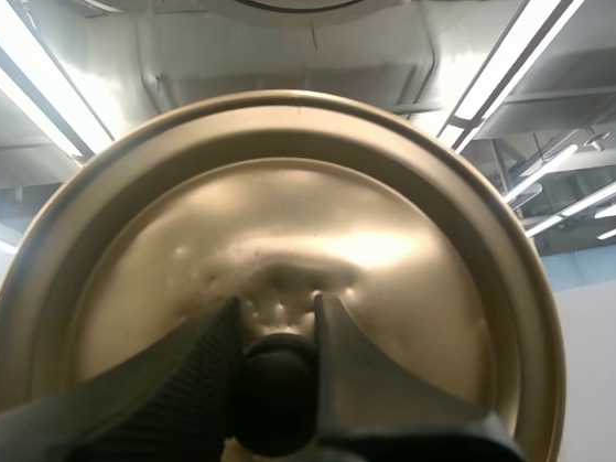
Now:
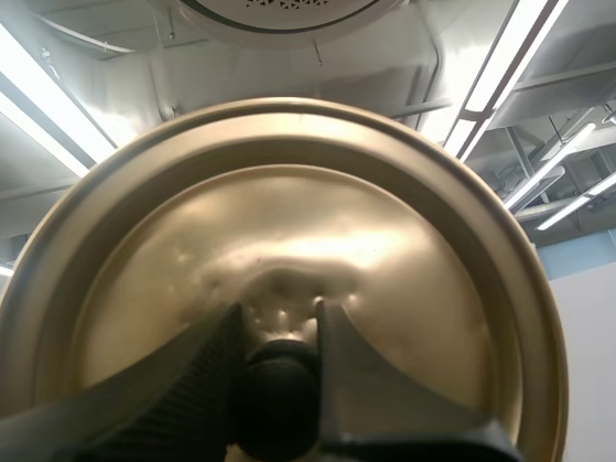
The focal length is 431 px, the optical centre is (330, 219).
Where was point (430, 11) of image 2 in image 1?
[431, 12]
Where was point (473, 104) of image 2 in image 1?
[463, 111]
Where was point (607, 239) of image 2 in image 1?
[573, 260]
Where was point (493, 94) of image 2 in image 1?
[484, 103]
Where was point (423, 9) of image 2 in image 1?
[425, 8]
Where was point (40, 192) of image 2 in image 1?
[2, 147]
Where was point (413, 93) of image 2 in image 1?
[405, 92]
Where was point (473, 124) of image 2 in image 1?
[460, 131]
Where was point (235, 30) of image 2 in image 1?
[230, 1]
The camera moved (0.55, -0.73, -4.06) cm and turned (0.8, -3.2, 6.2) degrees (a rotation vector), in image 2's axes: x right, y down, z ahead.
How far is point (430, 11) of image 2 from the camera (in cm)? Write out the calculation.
In image 1: (431, 12)
Lens distortion: small
Corrected for the turn = (431, 12) rotated by (-0.8, 3.2, -6.2) degrees = (433, 6)
Disparity in y = 6 - 11 = -5 px, too small to triangulate
Depth ≈ 210.7 cm
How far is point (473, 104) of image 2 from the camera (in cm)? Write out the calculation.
In image 1: (463, 111)
Lens distortion: small
Corrected for the turn = (463, 111) rotated by (-0.8, 3.2, -6.2) degrees = (477, 100)
Disparity in x = 477 - 473 = 4 px, too small to triangulate
Depth ≈ 227.0 cm
